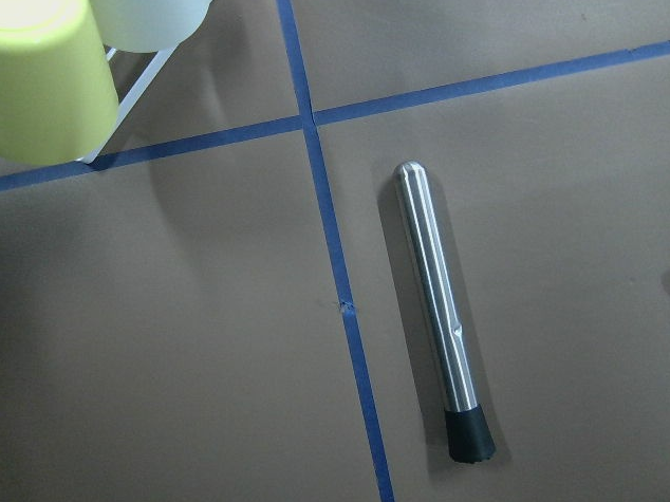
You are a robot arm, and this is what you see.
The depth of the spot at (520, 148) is 13.6 inches.
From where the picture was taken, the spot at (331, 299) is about 13.7 inches away.
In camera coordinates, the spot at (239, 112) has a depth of 13.4 inches.
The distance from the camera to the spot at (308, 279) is 13.6 inches.
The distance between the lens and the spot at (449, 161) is 13.6 inches.
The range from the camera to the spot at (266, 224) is 13.5 inches.
